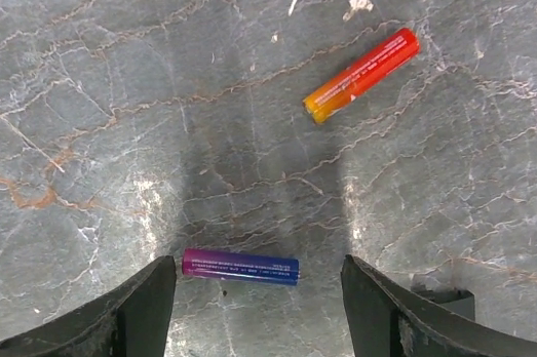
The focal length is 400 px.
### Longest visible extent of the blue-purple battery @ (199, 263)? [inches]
1.7

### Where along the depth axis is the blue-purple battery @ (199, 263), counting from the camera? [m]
0.148

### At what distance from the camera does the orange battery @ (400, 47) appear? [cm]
13.2

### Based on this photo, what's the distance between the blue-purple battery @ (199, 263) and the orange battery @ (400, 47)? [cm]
10.2

